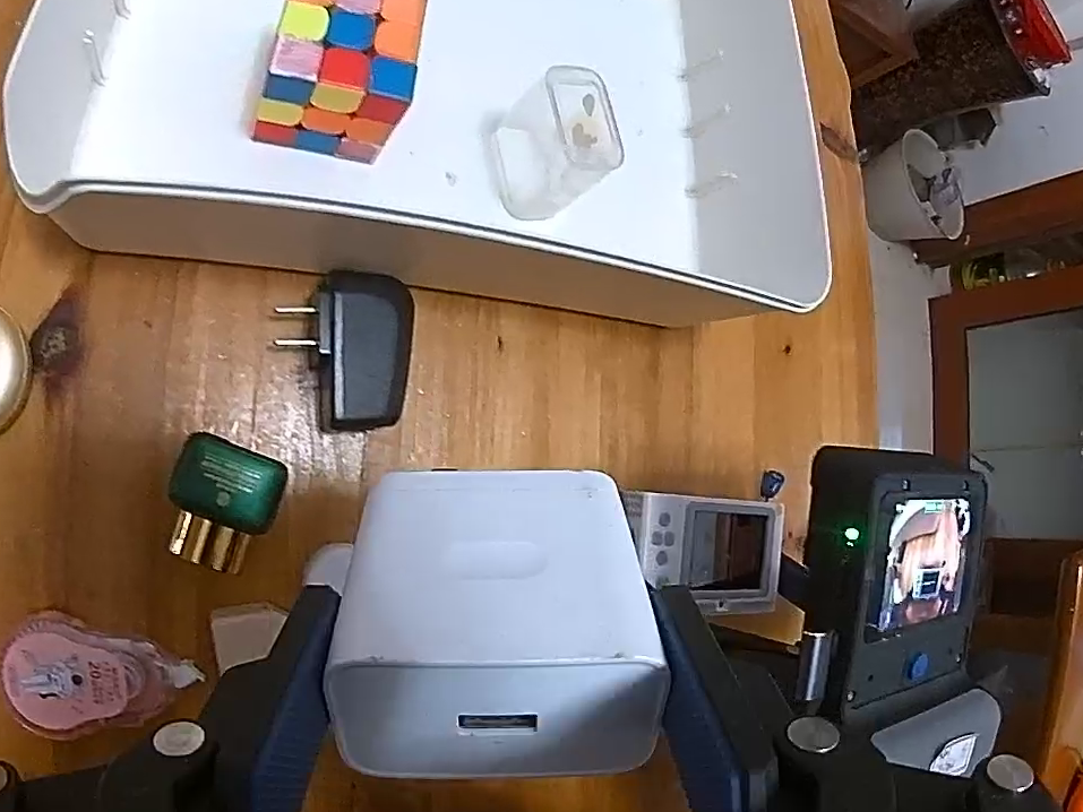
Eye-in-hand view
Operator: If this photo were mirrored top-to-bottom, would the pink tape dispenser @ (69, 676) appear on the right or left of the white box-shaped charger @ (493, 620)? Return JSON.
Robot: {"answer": "left"}
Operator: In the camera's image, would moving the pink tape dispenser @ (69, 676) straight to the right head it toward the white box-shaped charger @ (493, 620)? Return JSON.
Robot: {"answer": "yes"}
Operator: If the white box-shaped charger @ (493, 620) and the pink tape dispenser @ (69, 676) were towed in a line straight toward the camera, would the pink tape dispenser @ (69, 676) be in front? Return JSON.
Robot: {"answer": "no"}
